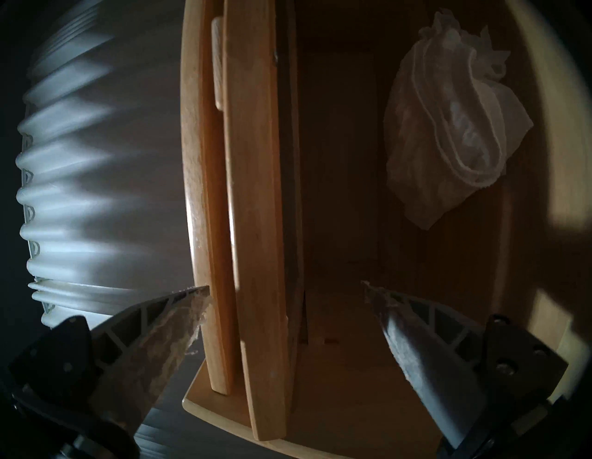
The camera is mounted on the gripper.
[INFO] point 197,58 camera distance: 106 millimeters
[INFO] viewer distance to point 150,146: 892 millimeters
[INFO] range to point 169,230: 939 millimeters
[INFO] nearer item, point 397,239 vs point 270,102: Point 270,102
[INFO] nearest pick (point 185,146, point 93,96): Point 185,146
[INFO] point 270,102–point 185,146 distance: 58 millimeters
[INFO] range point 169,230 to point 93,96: 775 millimeters
